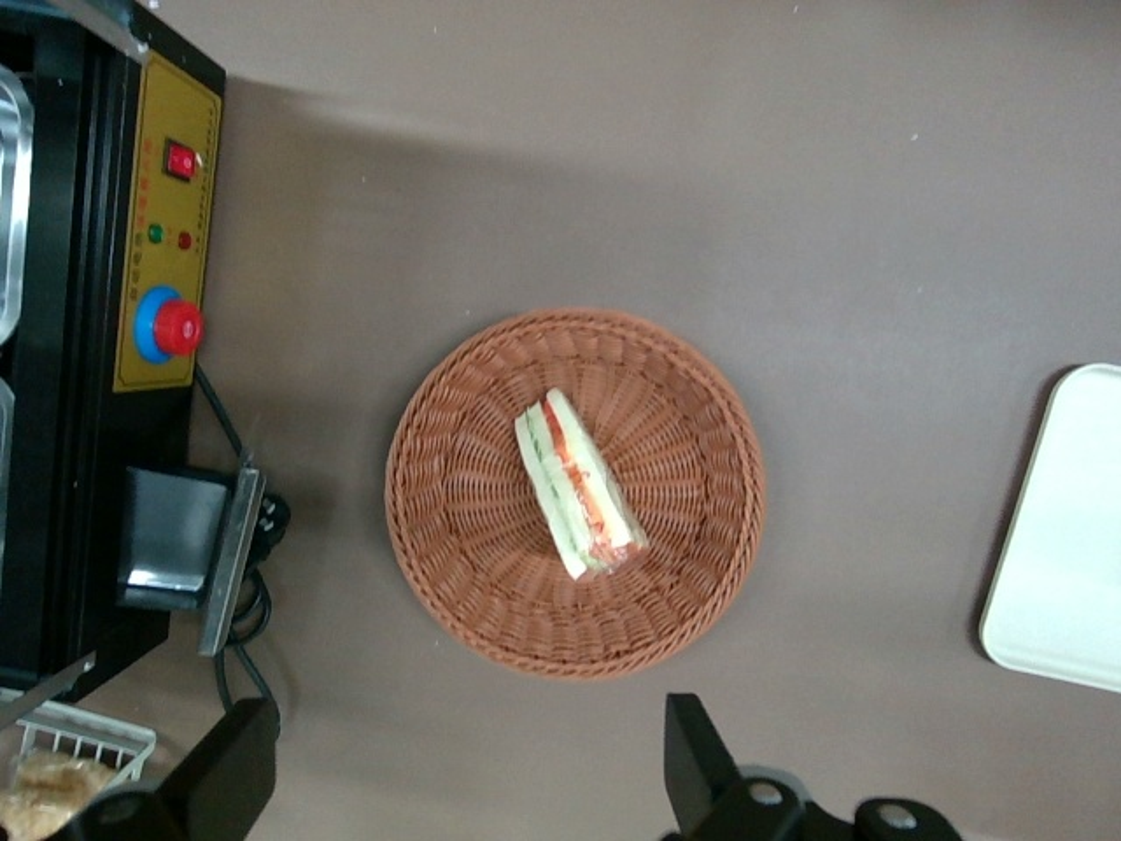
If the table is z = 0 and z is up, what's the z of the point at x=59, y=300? roughly 15.1 centimeters
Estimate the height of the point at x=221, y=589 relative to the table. roughly 10.0 centimeters
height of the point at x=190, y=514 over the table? roughly 9.5 centimeters
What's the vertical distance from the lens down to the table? roughly 57.5 centimeters
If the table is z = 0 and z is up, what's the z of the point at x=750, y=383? roughly 0.0 centimeters
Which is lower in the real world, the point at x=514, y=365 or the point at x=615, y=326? the point at x=514, y=365
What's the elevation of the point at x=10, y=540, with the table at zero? roughly 15.3 centimeters
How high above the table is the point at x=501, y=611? roughly 2.8 centimeters
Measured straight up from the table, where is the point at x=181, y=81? roughly 7.2 centimeters
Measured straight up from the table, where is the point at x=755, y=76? roughly 0.0 centimeters
